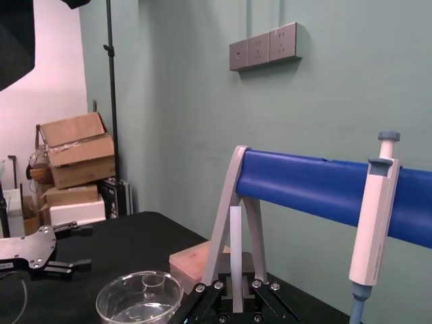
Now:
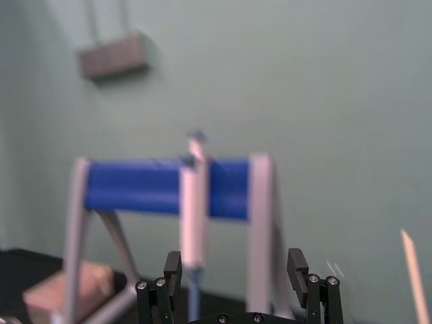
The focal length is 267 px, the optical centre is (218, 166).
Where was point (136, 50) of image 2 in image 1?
[289, 43]
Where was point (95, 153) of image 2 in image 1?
[229, 141]
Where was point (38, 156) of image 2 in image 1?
[180, 137]
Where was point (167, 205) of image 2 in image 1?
[327, 208]
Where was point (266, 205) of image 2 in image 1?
out of view
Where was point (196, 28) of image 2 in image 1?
[363, 16]
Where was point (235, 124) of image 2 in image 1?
[395, 129]
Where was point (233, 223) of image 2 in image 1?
hidden
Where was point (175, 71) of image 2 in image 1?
[329, 64]
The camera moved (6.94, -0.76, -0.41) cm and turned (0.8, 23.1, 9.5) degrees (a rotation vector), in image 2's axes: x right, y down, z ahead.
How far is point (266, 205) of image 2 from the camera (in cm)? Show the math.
Same point in image 1: out of view, so can't triangulate
Depth by eye ~ 27.4 cm
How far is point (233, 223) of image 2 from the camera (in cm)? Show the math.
Same point in image 1: hidden, so can't triangulate
Depth by eye ~ 74.0 cm
